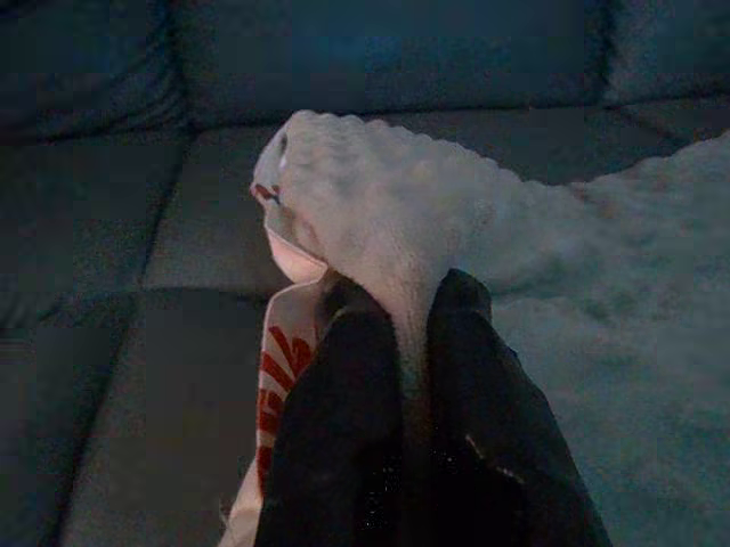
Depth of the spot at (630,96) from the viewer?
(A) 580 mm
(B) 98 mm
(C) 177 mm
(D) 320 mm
(A)

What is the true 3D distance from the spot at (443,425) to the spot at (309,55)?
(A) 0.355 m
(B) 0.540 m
(B)

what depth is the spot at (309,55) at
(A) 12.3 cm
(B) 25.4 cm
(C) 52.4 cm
(C)

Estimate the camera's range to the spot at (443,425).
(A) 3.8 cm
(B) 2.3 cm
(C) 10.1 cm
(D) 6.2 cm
(D)

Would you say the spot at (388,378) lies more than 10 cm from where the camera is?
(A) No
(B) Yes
(A)

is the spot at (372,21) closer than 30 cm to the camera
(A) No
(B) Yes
(A)

